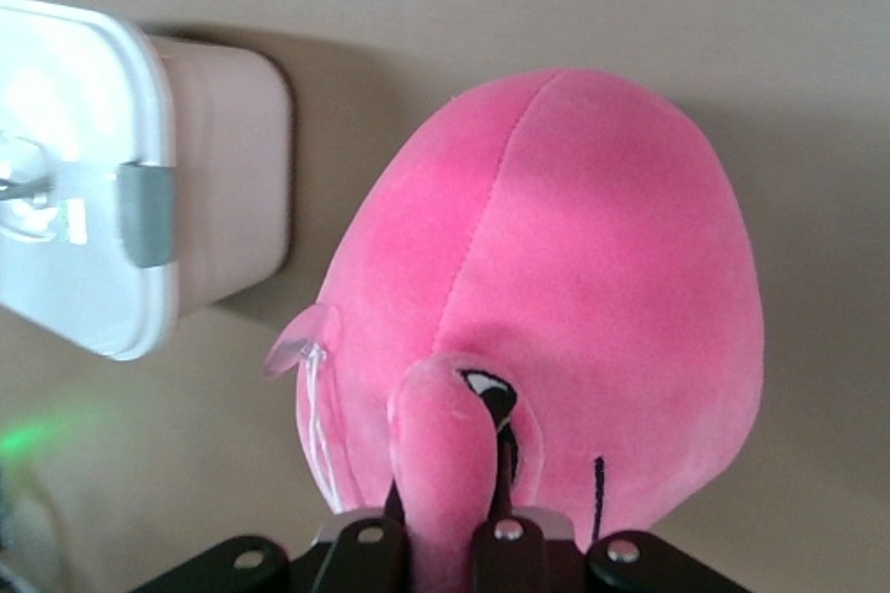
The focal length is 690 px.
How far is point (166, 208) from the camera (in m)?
0.41
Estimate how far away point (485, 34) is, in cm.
45.1
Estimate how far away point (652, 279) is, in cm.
17.7
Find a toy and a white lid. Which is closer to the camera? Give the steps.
Toy: pixel (542, 258), depth ≈ 17.9 cm
White lid: pixel (48, 91), depth ≈ 44.4 cm
Comparison: 17.9 < 44.4
Answer: toy
